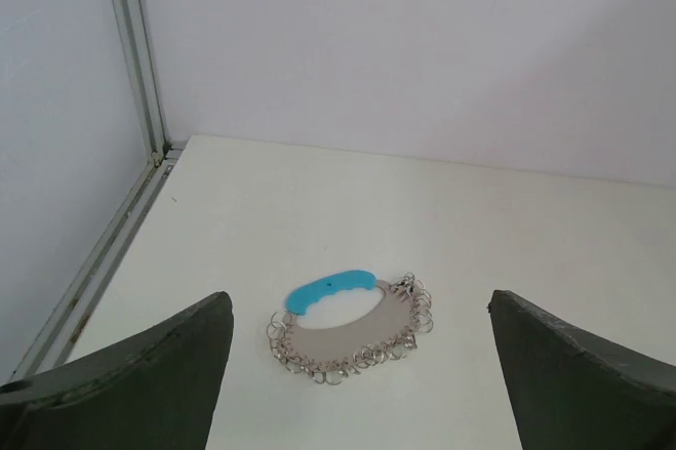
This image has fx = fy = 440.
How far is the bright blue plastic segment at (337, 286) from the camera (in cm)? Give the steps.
Actual size ≈ 11.4 cm
Edge pixels: (287, 306), (372, 274)
Size in the image = √((372 − 287)² + (306 − 274)²) = 91 px
Depth = focal length × actual size / size in the image = 440 × 11.4 / 91 = 55.1 cm
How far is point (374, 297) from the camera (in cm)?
53.0
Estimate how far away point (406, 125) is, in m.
0.734
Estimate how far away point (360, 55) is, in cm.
65.3
